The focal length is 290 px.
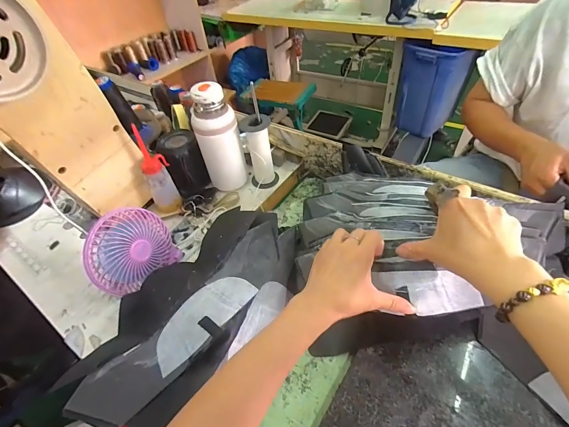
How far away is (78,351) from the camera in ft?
1.37

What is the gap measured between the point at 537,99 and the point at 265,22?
158.8 centimetres

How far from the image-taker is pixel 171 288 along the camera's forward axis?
418 mm

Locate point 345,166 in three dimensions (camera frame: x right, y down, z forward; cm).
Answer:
(11.6, -9.0, 55.4)

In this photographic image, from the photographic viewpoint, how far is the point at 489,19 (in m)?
1.19

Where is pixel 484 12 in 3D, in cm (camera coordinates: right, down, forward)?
(84.8, -85.0, 123.5)

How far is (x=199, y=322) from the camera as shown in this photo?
14.83 inches

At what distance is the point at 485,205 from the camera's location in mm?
295

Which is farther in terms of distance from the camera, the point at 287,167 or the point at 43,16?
the point at 287,167

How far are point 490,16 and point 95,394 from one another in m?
1.72

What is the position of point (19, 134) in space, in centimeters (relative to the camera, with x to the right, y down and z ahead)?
(-33.7, -10.0, 37.1)

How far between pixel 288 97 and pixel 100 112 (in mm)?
1306

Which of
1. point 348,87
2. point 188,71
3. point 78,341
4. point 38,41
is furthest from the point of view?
point 348,87

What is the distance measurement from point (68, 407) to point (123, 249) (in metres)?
0.19

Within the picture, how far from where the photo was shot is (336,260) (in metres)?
0.34

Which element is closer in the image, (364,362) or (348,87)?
(364,362)

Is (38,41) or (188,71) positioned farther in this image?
(188,71)

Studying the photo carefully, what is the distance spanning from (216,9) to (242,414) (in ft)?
7.71

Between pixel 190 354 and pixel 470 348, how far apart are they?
0.36m

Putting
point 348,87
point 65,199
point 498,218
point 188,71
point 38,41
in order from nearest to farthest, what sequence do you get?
point 498,218 < point 38,41 < point 65,199 < point 188,71 < point 348,87

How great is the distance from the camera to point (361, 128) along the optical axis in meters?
2.12

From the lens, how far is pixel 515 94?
0.67 m

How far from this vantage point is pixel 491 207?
0.29 m
